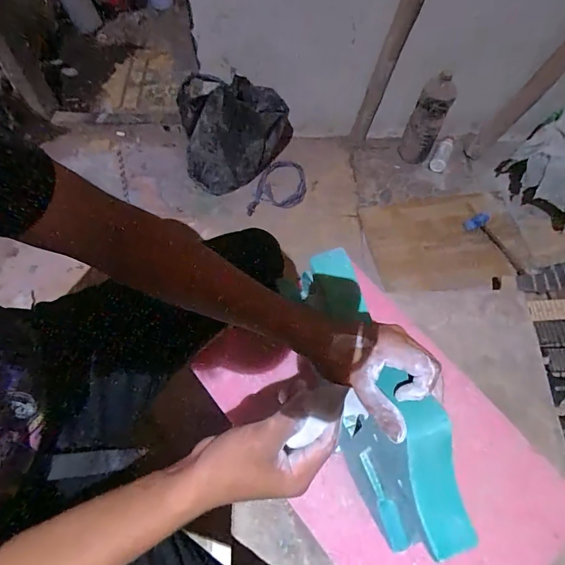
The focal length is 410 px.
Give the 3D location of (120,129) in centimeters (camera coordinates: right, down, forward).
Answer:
(-52.4, -49.5, 134.2)

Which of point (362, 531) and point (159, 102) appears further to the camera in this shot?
point (159, 102)

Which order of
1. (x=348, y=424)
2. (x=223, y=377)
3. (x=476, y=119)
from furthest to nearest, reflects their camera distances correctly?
(x=476, y=119) > (x=223, y=377) > (x=348, y=424)

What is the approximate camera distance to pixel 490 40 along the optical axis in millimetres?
1128

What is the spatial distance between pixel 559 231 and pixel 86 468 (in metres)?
1.38

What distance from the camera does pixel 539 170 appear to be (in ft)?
3.81

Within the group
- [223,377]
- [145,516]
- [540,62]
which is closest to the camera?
[145,516]

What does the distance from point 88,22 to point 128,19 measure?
0.17m

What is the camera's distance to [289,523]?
57.4 cm

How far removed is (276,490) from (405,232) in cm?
105.3

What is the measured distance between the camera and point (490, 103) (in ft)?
4.26

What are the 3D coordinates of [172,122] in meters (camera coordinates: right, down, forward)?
(-0.361, -0.527, 1.362)

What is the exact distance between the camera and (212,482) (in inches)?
12.79

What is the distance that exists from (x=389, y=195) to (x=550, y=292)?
52.6 centimetres

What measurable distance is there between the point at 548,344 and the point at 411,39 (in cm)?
89.2

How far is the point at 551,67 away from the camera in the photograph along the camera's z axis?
1188mm

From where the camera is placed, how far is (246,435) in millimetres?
331

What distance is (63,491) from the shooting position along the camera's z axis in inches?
16.53

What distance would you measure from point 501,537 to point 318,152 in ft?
3.67

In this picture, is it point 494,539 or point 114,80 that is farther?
point 114,80

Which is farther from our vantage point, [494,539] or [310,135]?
[310,135]

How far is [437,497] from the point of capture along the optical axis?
362 mm

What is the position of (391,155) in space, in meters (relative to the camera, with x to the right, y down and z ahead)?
(0.354, -0.414, 1.349)
